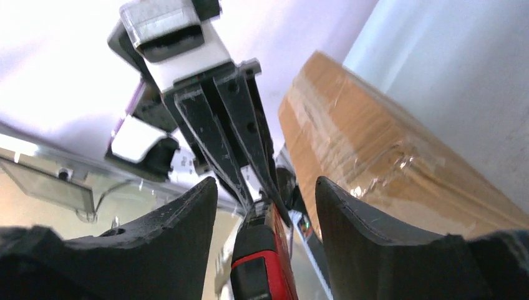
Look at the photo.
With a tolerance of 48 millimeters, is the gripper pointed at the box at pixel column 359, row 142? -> No.
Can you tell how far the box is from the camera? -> That's 264 millimeters.
